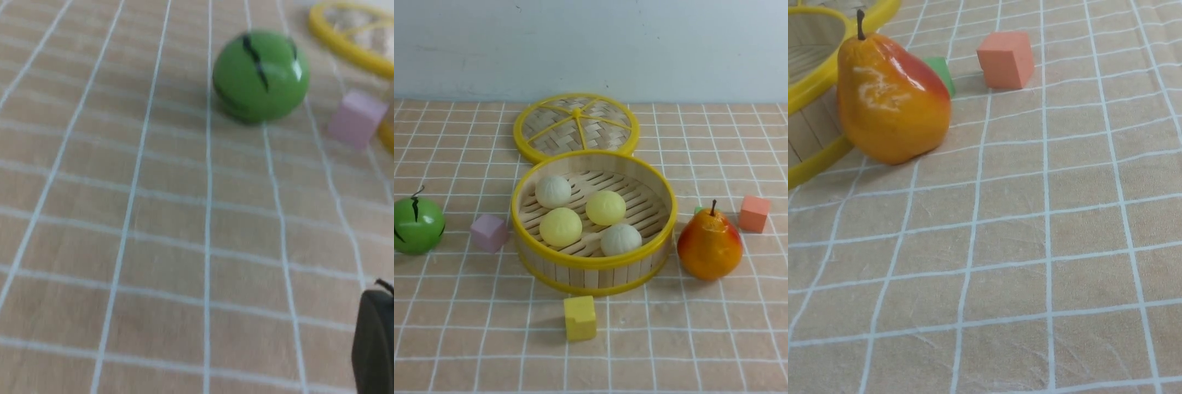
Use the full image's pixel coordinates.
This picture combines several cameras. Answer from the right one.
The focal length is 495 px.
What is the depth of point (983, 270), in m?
0.295
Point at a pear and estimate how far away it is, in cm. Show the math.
Location: (891, 104)
Edge pixels: (848, 139), (916, 56)
Apparent size = √((916 − 848)² + (139 − 56)²) = 107 px
Actual size ≈ 7.8 cm
Depth = focal length × actual size / apparent size = 495 × 7.8 / 107 = 36.1 cm
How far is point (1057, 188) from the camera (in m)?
0.337
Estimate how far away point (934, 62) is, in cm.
45.0
